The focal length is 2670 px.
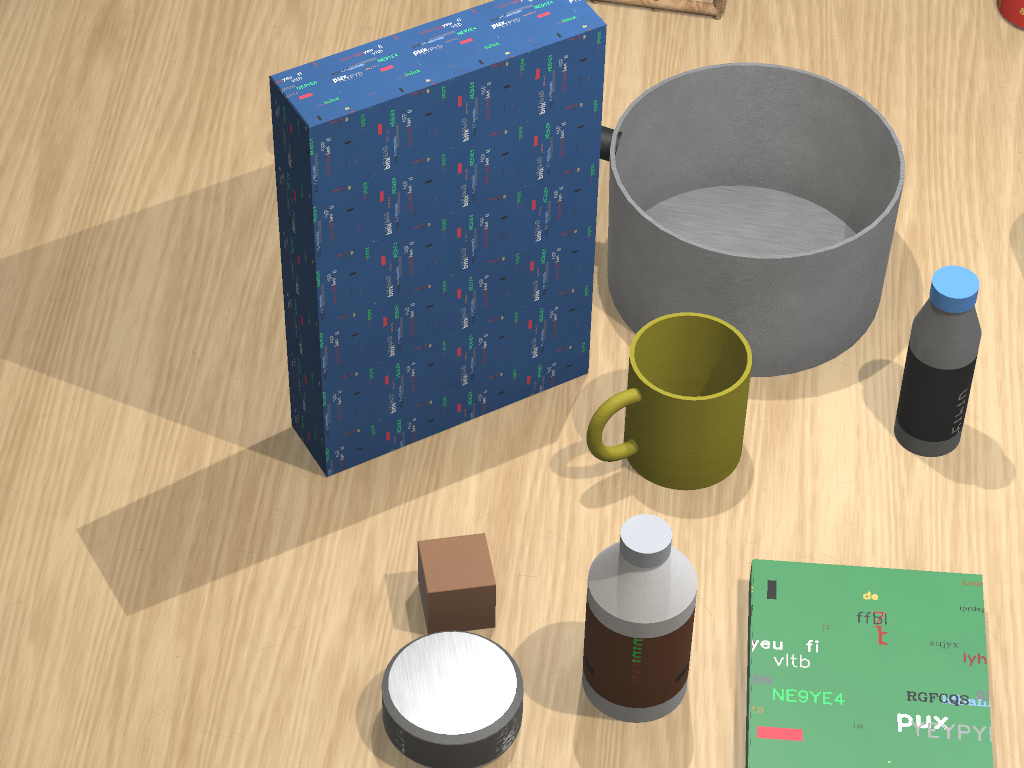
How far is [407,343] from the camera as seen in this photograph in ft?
5.605

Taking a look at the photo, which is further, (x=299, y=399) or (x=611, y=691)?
(x=299, y=399)

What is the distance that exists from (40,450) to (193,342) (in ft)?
0.452

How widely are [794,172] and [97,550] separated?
58.2cm

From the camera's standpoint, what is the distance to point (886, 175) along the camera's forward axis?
1.849 m

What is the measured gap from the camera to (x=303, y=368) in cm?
171.6

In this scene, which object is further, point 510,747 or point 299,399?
point 299,399

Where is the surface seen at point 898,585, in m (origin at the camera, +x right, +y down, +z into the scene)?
(0.241, 0.126, 1.668)

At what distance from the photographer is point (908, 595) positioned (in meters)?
1.663

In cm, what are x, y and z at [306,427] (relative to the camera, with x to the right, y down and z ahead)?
(-13.5, 2.9, 175.8)

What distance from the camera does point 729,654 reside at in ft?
5.450

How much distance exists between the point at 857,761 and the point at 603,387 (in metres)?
0.357

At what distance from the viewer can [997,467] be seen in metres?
1.773

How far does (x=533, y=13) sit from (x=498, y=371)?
271 mm

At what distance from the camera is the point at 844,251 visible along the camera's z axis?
175.8 cm

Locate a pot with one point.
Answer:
[754,196]

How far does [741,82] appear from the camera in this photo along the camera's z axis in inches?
74.31
